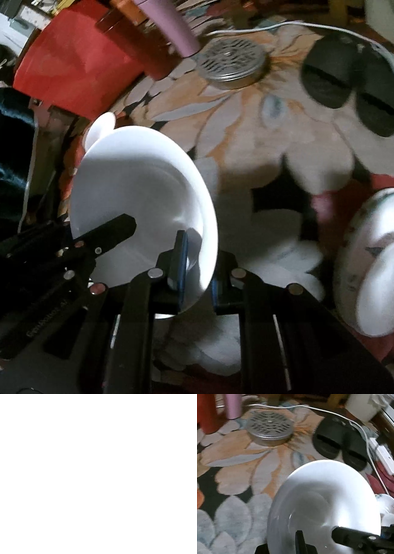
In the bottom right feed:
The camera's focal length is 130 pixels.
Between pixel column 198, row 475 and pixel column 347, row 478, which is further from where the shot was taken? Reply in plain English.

It's pixel column 198, row 475.

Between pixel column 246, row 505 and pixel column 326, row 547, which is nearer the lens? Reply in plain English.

Closer: pixel column 326, row 547

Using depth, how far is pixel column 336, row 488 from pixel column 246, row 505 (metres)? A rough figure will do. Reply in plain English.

Roughly 0.21 metres in a straight line.

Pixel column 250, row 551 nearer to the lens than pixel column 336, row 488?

nope

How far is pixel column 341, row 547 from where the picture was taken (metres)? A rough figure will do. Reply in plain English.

Somewhere near 0.12 metres.

